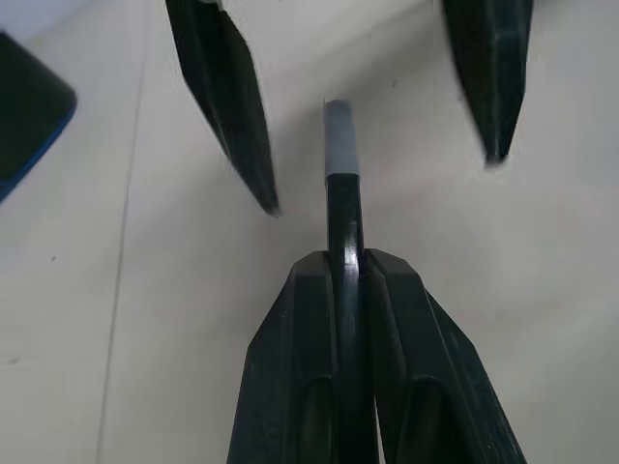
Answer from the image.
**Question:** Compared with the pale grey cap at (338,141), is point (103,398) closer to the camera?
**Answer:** No

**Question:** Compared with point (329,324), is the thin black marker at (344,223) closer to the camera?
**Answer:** No

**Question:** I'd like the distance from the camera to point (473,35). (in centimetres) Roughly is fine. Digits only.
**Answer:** 8

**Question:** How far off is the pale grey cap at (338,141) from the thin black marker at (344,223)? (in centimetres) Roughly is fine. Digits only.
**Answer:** 3

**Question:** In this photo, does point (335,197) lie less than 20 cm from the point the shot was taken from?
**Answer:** Yes

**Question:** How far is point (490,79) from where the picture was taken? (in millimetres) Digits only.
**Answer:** 83

